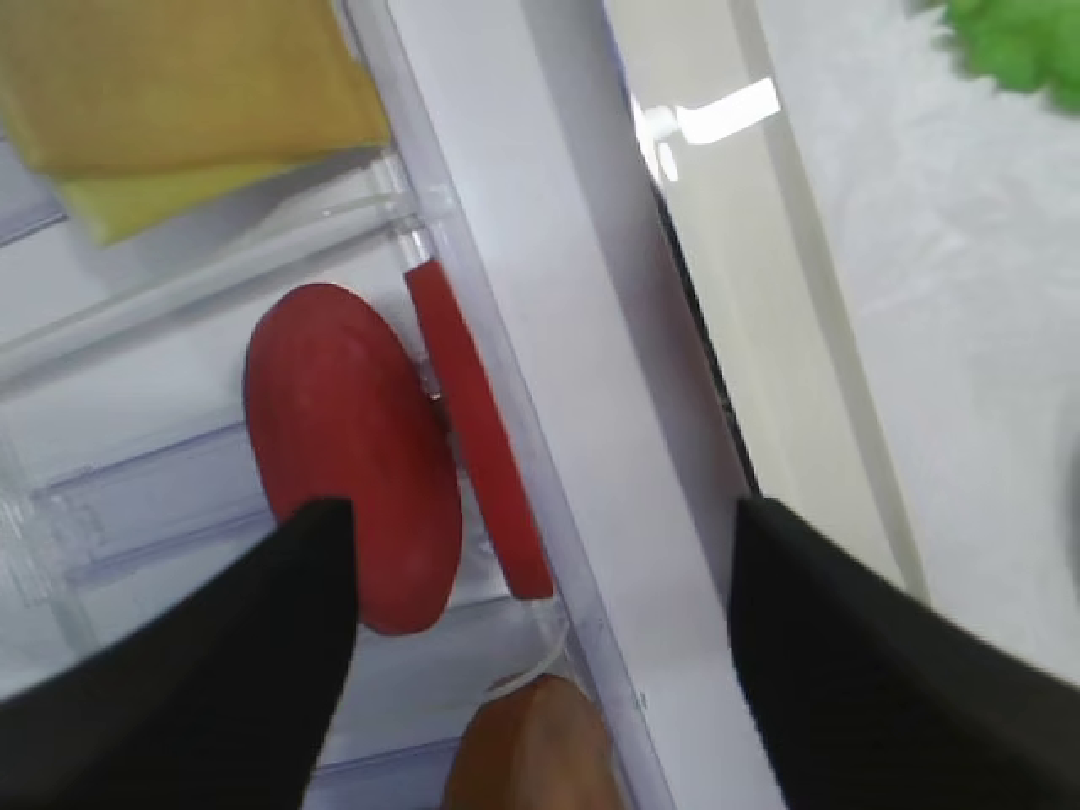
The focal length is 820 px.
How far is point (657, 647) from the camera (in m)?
0.241
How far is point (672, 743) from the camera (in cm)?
24.6
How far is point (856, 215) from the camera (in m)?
0.204
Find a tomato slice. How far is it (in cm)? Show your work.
Position in the image: (343, 421)
Endpoints: (288, 295), (421, 629)
Span in the image = √((421 − 288)² + (629 − 295)²) = 360 px
Actual span ≈ 8.1 cm
Depth = focal length × actual span / span in the image = 820 × 8.1 / 360 = 18.4 cm
